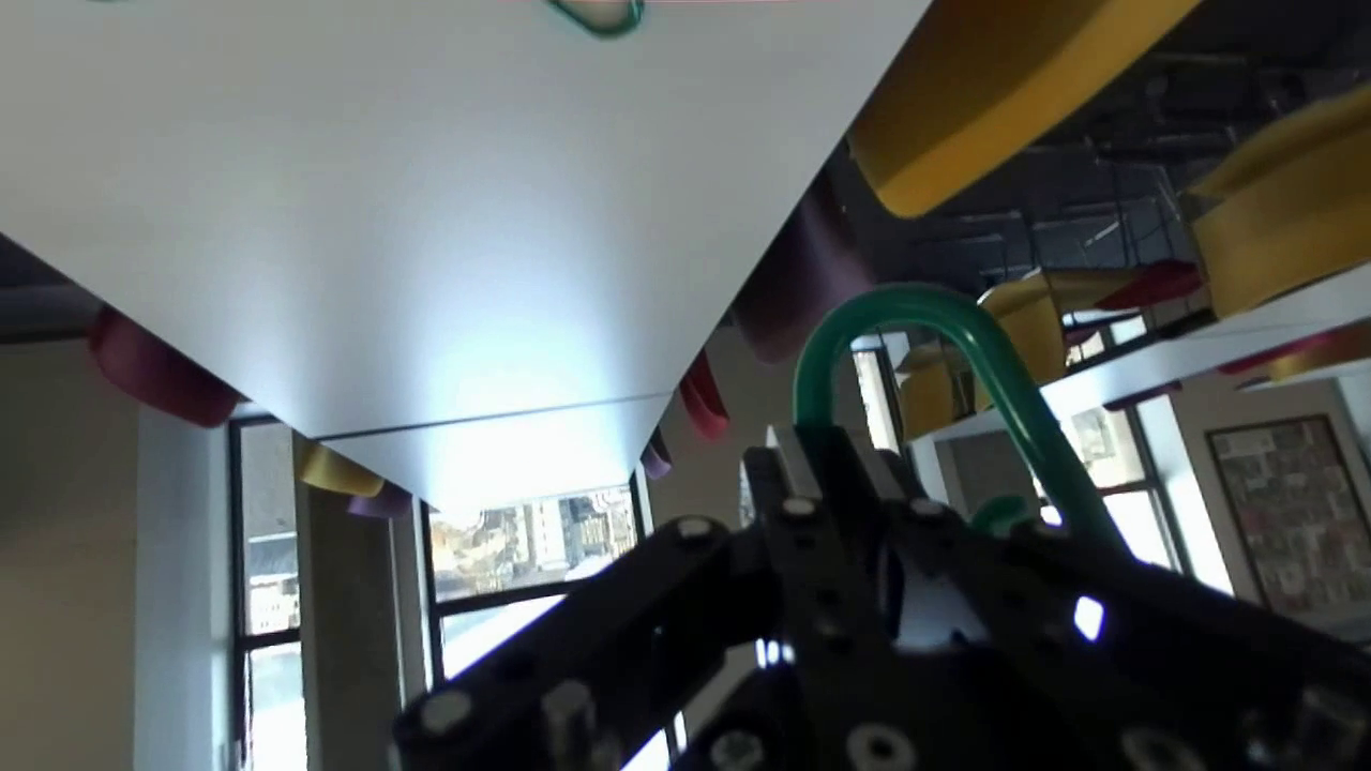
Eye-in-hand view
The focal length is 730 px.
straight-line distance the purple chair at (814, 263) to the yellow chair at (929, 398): 198 centimeters
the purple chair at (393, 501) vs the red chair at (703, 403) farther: the purple chair
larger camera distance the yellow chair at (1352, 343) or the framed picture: the framed picture
